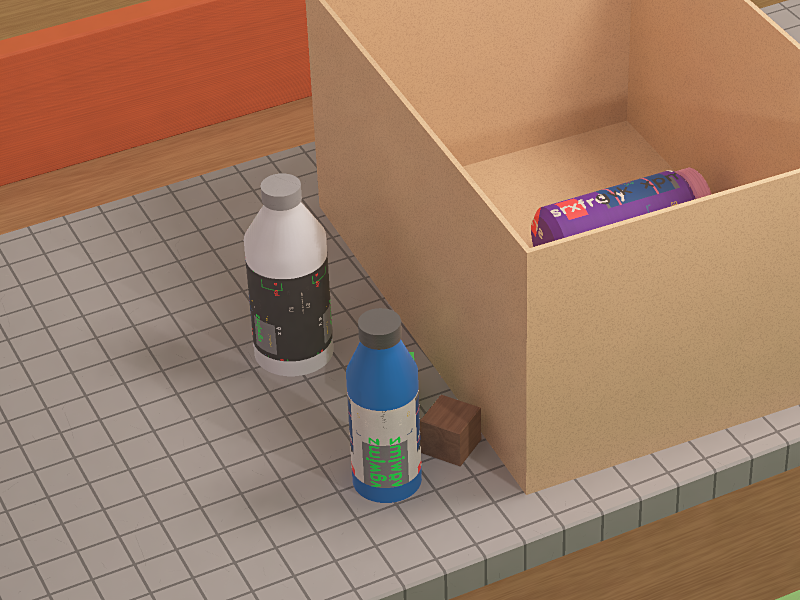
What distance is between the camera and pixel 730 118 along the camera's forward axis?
1798 mm

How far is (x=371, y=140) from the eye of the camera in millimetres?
1718

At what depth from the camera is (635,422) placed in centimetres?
161.5

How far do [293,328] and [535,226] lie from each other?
232 mm

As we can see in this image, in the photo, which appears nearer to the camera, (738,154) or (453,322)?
(453,322)

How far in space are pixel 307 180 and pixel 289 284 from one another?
0.280 metres

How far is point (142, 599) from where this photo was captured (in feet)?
5.055

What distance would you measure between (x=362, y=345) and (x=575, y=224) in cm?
29.4

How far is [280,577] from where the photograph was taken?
5.096 feet

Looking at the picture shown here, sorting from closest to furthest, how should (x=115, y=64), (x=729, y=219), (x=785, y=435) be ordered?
(x=729, y=219) < (x=785, y=435) < (x=115, y=64)

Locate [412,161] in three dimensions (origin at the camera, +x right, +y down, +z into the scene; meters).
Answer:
(0.009, -0.103, 1.641)

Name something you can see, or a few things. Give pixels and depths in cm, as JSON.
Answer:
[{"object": "bottle", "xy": [288, 282], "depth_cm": 166.8}]

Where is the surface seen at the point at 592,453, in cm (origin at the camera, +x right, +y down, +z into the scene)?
(14.0, 11.2, 161.5)

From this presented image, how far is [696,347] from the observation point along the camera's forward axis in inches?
62.84

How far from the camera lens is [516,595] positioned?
2.661 meters

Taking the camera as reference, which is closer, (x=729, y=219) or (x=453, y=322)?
(x=729, y=219)

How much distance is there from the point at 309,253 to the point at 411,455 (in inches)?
7.06

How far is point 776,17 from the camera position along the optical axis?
6.962 ft
